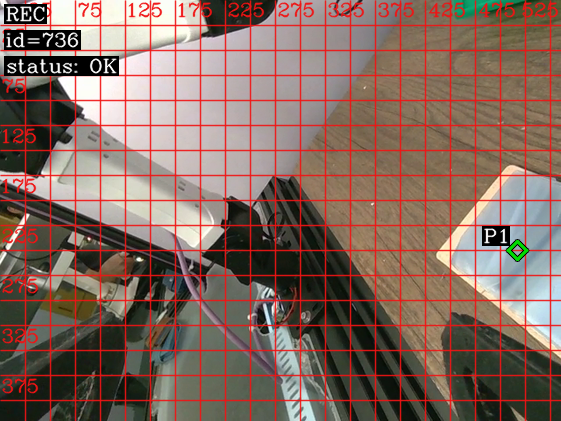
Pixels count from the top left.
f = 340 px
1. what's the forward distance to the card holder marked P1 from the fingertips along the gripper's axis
~14.8 centimeters.
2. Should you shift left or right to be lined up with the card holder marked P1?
Right.
